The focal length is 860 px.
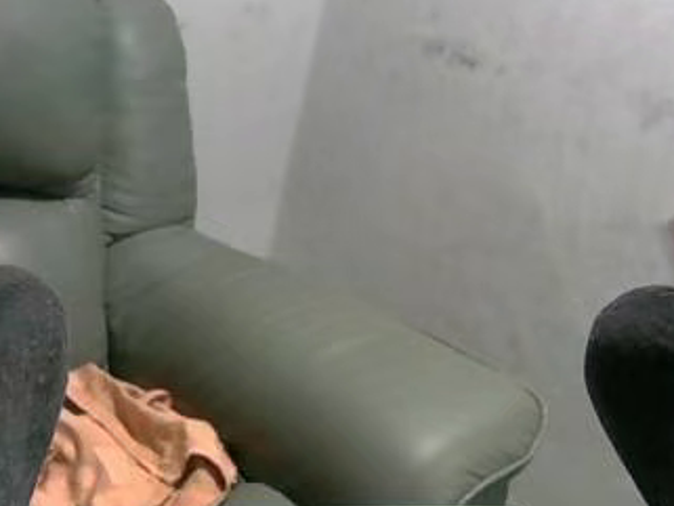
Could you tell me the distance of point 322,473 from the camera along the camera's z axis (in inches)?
32.10

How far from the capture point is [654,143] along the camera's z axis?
107.5 centimetres

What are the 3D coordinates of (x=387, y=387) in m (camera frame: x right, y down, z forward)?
(0.049, 0.135, 0.852)

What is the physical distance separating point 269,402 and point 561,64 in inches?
24.86

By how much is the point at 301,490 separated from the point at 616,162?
59.6 cm

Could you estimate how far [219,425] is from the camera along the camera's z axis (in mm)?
886

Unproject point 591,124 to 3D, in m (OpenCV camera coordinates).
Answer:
(0.332, -0.167, 1.138)

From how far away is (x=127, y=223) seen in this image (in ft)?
3.488

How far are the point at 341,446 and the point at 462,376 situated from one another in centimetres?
15.1

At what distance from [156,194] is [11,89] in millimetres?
246

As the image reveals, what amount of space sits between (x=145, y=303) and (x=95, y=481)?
10.10 inches

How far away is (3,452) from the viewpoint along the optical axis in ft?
0.257

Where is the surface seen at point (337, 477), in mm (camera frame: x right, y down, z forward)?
(-1, 214, 809)

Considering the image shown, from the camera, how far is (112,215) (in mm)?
1053

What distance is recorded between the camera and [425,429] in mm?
818

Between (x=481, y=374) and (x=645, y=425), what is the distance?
812mm

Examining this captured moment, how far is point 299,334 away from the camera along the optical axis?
0.902m

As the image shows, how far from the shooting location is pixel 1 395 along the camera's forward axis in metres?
0.077
